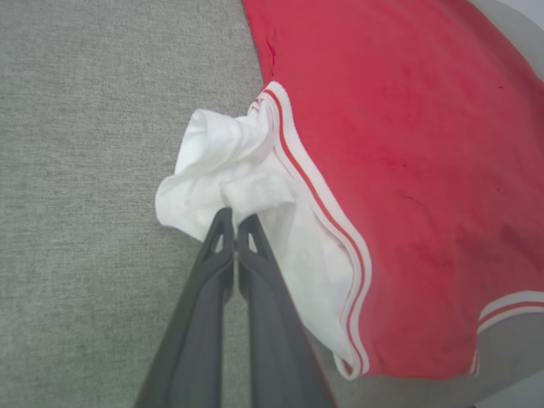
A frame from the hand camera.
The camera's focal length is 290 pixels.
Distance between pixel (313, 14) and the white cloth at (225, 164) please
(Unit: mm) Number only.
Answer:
165
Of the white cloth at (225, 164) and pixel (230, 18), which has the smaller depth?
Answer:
white cloth at (225, 164)
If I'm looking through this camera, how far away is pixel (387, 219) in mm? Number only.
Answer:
181
